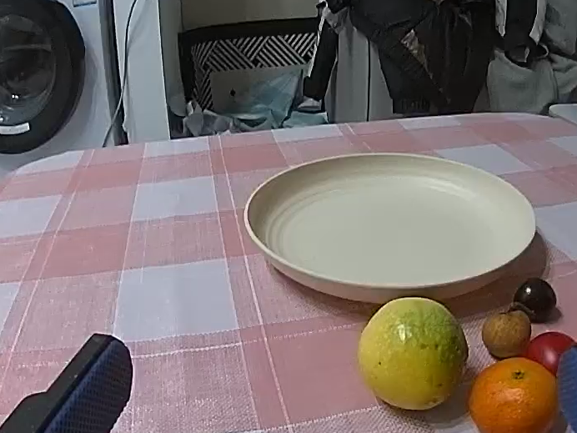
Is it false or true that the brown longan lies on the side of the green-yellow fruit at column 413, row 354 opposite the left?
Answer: True
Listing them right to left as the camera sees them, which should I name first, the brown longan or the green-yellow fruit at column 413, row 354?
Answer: The brown longan
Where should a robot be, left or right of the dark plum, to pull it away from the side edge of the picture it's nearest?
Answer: Left
